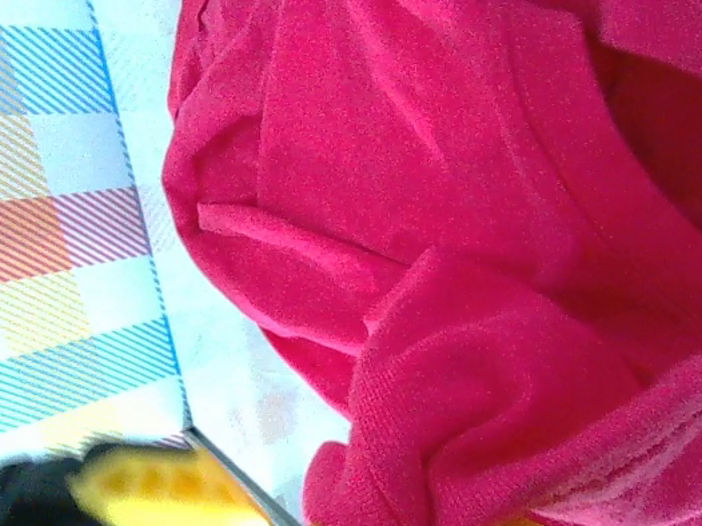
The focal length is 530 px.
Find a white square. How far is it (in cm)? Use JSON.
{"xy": [82, 150], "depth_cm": 61.4}
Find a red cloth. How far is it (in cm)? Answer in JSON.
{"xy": [515, 223], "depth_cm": 19.5}
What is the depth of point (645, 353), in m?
0.150
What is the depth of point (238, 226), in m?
0.317
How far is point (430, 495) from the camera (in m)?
0.081
